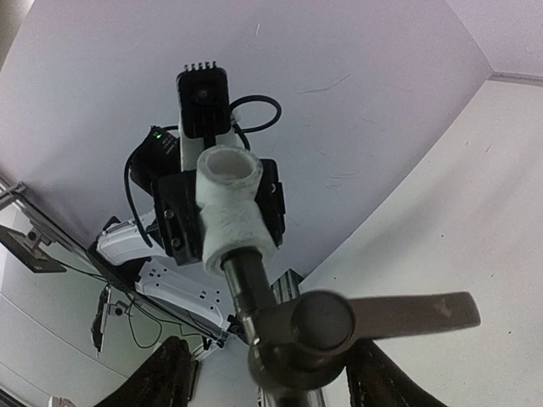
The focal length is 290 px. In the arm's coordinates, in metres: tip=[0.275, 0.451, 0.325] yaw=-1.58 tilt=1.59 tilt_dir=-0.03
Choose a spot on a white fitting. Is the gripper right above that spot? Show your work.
White fitting: pixel (229, 171)
Spot straight below the gripper: below the picture
Error right in the picture: about 0.013 m
Error up in the picture: about 0.082 m
Picture right, in the arm's axes = (cos(yaw), sin(yaw)) = (cos(-1.58), sin(-1.58)) = (-0.009, -1.000)
Picture up, in the arm's axes = (-sin(yaw), cos(yaw)) = (1.000, -0.009)
Move = error right * picture right + error up * picture up = 0.013 * (-0.009, -1.000) + 0.082 * (1.000, -0.009) = (0.082, -0.014) m
Goal = tip + move = (0.275, 0.451) + (0.082, -0.014) = (0.357, 0.437) m
Length of the move = sqrt(0.082^2 + (-0.014)^2) = 0.083 m
Lined up (within 0.02 m)? 0.083 >= 0.02, so no
